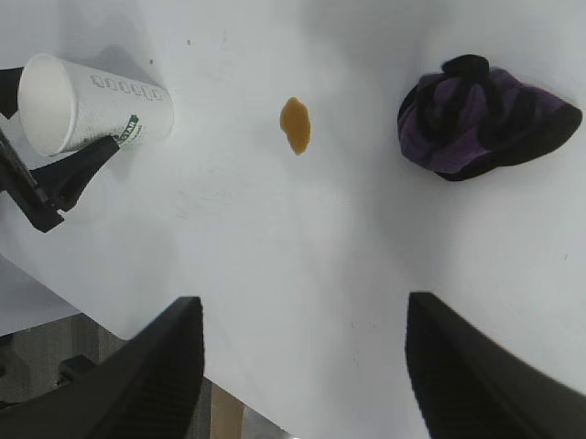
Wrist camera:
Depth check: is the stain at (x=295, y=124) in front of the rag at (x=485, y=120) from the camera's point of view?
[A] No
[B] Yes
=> [A]
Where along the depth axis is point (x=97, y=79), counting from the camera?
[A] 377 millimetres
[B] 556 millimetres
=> [A]
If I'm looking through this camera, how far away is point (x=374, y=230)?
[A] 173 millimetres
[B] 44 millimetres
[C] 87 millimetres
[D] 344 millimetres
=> [D]
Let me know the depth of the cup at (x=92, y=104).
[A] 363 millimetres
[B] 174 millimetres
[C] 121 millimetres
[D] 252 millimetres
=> [A]
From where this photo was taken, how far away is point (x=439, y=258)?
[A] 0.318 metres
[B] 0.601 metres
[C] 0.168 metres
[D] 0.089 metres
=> [A]
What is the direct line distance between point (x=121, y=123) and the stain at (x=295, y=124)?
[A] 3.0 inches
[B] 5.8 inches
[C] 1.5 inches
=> [B]
